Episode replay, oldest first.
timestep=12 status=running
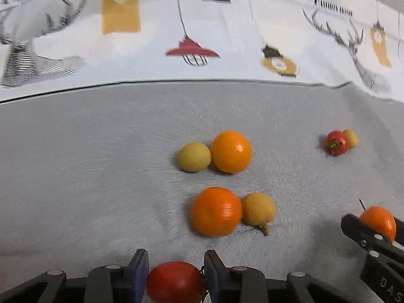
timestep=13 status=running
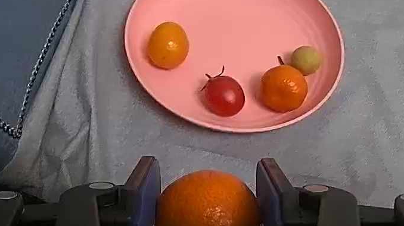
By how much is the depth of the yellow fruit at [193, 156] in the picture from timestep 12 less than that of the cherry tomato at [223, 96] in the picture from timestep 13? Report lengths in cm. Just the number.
12.1
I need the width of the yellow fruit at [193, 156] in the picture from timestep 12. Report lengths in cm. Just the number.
3.1
